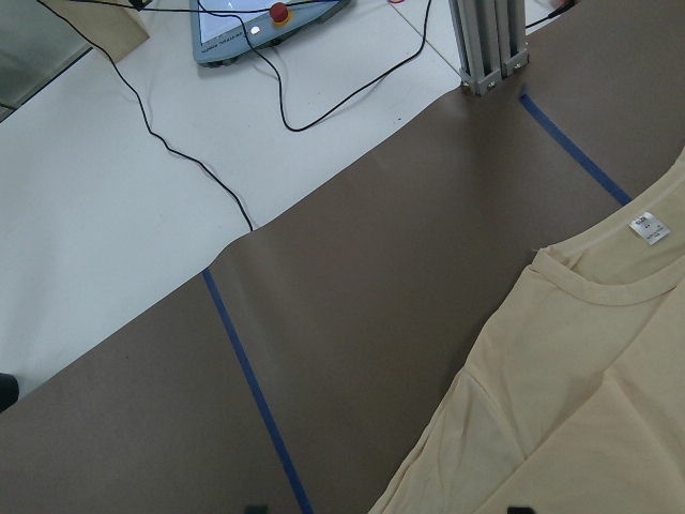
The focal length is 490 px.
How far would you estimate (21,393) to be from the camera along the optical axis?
76.0 cm

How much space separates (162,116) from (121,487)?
1.981 ft

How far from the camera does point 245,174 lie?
2.488 ft

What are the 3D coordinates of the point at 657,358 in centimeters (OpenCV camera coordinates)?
(25.4, 8.3, 39.9)

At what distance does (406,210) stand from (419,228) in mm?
26

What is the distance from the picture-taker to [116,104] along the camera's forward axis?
92.2 centimetres

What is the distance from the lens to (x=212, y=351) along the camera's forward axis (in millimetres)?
548

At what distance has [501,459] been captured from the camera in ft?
1.355

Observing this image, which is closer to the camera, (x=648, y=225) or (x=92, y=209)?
(x=648, y=225)

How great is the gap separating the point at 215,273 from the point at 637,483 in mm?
454

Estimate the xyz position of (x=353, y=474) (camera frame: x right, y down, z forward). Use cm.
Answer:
(0.9, 20.0, 45.1)

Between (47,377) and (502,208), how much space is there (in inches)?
27.68

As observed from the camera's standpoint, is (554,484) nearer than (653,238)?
Yes

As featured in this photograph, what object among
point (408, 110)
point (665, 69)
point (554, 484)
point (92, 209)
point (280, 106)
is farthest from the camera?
point (92, 209)

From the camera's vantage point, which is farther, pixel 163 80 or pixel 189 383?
pixel 163 80

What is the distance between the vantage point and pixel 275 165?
0.744 m

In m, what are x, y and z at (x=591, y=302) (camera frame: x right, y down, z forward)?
(0.215, 0.041, 0.430)

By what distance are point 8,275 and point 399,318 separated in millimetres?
749

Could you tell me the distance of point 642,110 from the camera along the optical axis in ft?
1.546

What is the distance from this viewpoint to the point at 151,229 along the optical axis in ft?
2.573

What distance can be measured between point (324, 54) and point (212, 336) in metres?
0.485

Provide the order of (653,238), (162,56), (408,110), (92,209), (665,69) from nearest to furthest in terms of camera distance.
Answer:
(653,238) → (665,69) → (408,110) → (92,209) → (162,56)

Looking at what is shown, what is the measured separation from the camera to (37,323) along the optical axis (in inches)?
31.54
